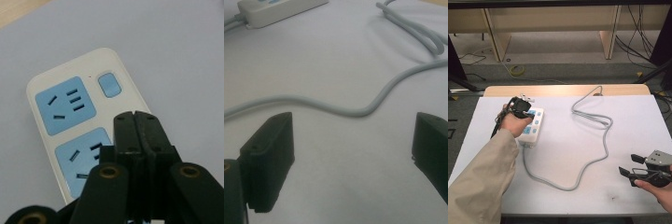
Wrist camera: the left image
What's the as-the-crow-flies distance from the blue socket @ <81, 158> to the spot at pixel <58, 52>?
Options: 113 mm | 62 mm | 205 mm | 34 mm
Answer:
113 mm
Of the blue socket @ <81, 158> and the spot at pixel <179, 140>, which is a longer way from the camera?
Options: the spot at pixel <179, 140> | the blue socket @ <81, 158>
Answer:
the spot at pixel <179, 140>
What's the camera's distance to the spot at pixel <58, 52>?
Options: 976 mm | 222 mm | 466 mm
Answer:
222 mm
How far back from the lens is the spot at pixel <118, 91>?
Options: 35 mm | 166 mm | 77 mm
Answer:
166 mm
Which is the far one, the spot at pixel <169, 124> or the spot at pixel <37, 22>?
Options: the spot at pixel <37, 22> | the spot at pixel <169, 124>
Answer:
the spot at pixel <37, 22>
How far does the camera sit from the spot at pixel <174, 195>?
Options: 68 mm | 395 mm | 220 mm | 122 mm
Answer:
68 mm
